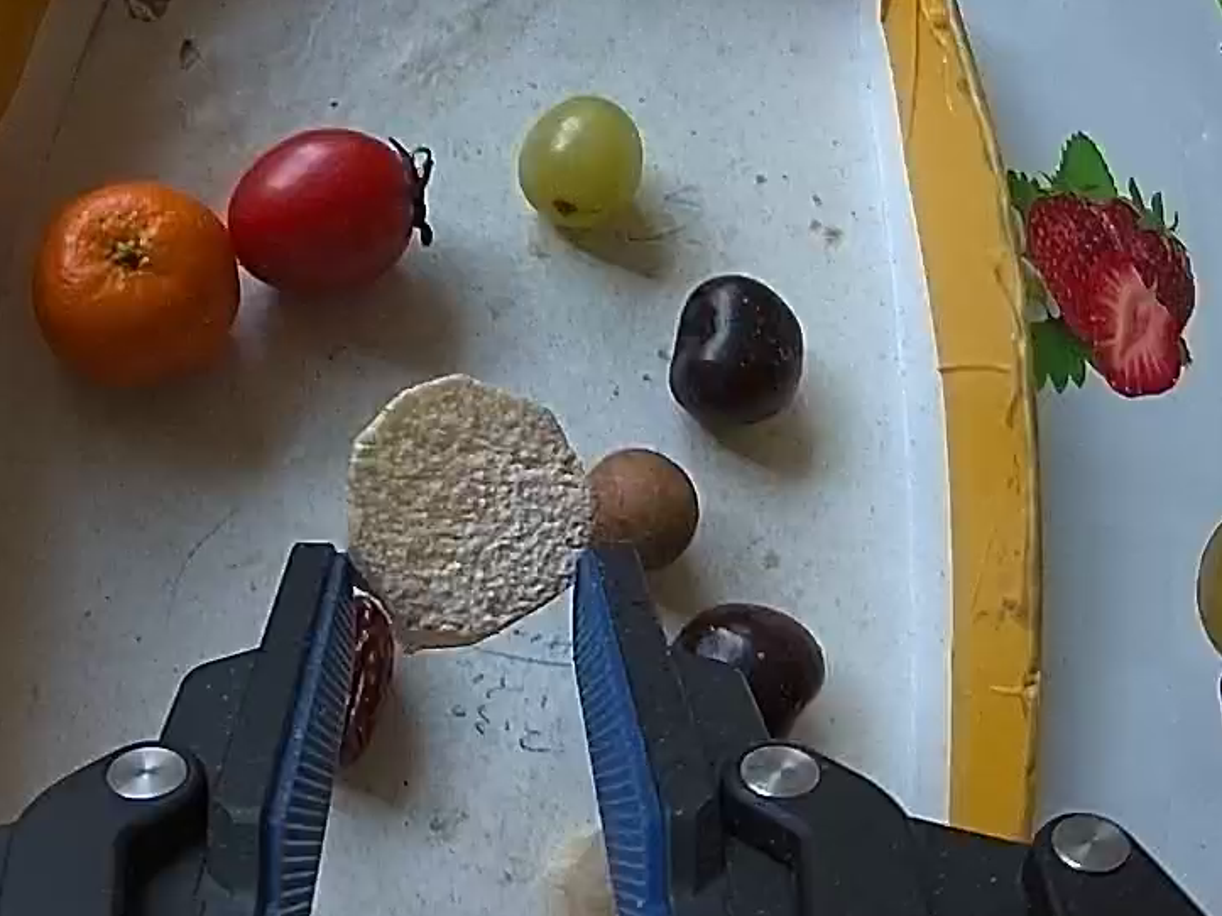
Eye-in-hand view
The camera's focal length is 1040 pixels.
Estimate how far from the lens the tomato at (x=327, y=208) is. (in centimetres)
Roughly 17.6 cm.

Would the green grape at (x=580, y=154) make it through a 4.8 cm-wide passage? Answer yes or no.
Yes.

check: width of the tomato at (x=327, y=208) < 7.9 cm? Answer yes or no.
Yes.

